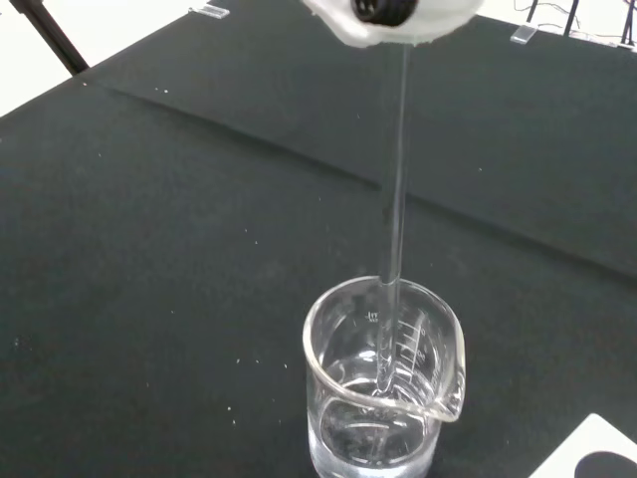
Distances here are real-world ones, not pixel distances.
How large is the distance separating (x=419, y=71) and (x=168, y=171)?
0.900ft

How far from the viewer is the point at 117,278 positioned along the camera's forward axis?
16.15 inches

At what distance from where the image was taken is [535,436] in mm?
330

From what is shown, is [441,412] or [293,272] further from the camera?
[293,272]

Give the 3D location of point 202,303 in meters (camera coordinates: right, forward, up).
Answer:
(-0.077, 0.395, -0.041)

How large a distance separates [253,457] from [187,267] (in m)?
0.147

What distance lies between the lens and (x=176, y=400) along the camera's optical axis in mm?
344

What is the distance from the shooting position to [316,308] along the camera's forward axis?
0.912ft

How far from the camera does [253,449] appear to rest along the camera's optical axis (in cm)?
32.4

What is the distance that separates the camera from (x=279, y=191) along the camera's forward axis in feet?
1.561

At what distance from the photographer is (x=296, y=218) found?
1.488ft

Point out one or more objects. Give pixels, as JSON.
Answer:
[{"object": "thin clear glass rod", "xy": [394, 198]}, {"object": "small clear glass beaker", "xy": [383, 383]}]

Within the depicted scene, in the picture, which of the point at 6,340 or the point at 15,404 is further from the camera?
the point at 6,340

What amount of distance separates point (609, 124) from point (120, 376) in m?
0.453

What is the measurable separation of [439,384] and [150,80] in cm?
44.5

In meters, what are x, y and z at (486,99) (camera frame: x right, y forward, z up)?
(0.154, 0.572, 0.132)

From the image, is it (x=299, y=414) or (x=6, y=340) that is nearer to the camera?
(x=299, y=414)

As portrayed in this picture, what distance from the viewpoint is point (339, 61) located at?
624mm
